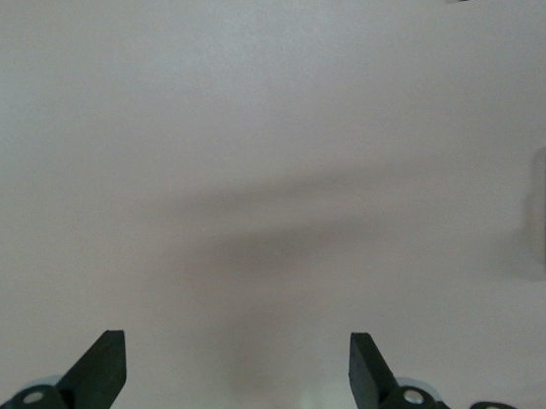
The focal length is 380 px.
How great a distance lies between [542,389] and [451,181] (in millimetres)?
396

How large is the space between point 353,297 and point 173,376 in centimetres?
32.3

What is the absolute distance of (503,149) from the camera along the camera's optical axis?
0.526 metres

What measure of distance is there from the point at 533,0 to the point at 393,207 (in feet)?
1.017

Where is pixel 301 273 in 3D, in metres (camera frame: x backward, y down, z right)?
(-0.576, 0.103, 0.043)

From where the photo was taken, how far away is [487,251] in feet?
1.862

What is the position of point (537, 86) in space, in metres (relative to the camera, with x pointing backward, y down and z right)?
(-0.503, -0.155, 0.349)

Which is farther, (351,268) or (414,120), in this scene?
(351,268)

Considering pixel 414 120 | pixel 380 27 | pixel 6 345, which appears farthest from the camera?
pixel 6 345

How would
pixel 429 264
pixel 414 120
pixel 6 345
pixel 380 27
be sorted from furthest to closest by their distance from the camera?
pixel 6 345
pixel 429 264
pixel 414 120
pixel 380 27

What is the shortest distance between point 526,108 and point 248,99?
0.372 m

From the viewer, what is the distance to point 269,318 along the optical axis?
598 mm

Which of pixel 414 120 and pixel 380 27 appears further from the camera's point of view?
pixel 414 120

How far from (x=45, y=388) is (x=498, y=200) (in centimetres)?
58.7

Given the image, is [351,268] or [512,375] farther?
[512,375]

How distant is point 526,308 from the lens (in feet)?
1.947

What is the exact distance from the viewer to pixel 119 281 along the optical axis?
1.902 feet

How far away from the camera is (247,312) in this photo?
1.950 feet

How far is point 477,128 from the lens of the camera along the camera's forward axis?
0.518m

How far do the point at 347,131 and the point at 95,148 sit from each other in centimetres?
34.9

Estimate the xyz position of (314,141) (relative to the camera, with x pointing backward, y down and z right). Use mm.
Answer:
(-522, -86, 57)

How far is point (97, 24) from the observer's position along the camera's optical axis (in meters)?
0.478

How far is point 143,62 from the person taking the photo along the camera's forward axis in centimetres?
49.1
